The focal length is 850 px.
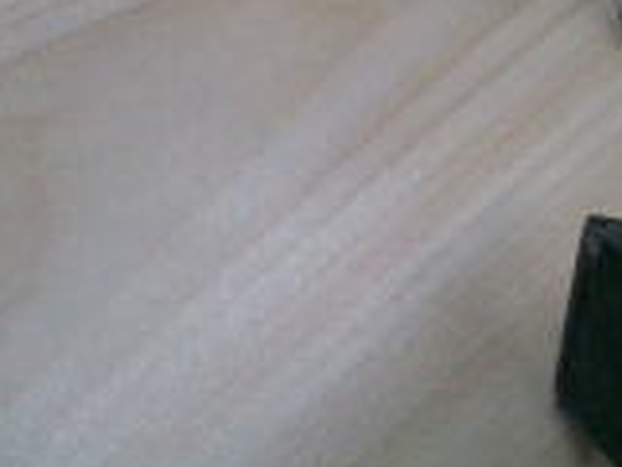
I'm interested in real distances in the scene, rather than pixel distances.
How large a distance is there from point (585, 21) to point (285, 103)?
0.181 feet

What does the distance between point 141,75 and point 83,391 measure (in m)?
0.052

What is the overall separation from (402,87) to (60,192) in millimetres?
58

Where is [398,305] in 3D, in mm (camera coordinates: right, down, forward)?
(12, 10, 125)

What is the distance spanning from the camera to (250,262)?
0.124 metres

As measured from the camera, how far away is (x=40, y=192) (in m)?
0.121

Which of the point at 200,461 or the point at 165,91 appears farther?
the point at 165,91

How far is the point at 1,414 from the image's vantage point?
107mm

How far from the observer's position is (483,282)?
0.130 m

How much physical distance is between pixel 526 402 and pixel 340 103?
0.052m

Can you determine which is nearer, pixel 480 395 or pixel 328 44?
pixel 480 395

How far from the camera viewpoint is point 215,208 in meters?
0.126

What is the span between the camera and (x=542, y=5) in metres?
0.155

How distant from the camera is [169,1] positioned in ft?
0.460

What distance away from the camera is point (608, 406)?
0.313ft

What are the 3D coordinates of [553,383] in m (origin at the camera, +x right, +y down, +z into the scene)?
(0.032, 0.020, 0.125)

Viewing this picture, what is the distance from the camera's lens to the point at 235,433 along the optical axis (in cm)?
11.3

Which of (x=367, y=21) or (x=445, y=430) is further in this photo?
(x=367, y=21)

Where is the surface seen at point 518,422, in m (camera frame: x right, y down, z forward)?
(0.027, 0.025, 0.122)

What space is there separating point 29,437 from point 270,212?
48mm

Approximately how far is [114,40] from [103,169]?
0.024m
